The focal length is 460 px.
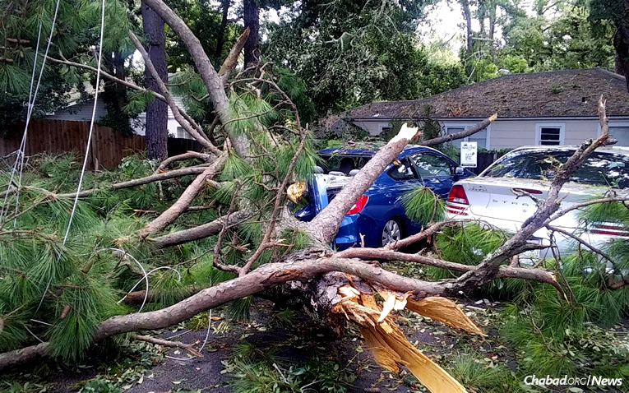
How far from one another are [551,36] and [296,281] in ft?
88.9

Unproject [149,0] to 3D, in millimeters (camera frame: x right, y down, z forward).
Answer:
(-1715, -2035, 4758)

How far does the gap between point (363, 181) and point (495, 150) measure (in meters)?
12.1

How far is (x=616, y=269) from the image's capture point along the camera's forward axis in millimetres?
2586

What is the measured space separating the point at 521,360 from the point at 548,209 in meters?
1.44

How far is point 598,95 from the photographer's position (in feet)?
45.1

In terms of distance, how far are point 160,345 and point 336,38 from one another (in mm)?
7312

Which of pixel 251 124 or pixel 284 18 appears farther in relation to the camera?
pixel 284 18

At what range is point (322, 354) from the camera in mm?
3307

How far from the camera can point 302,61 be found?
29.7 ft

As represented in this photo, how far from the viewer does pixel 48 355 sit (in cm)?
291

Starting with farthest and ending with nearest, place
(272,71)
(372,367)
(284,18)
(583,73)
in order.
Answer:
1. (583,73)
2. (284,18)
3. (272,71)
4. (372,367)

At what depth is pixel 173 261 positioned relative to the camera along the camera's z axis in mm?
4062

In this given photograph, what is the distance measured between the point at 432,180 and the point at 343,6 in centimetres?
450

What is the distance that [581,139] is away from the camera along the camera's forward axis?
44.3 feet

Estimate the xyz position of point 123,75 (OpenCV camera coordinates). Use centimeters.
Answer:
(-616, -392, 1480)

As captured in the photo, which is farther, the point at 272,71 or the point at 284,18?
the point at 284,18

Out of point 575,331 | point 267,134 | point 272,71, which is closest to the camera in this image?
point 575,331

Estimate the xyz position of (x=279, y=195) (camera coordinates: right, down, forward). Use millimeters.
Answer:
(-255, -9, 3309)

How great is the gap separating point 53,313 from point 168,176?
226 centimetres

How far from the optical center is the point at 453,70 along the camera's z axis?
1941 centimetres

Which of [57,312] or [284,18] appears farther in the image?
[284,18]

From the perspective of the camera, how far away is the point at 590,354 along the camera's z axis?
3135 millimetres
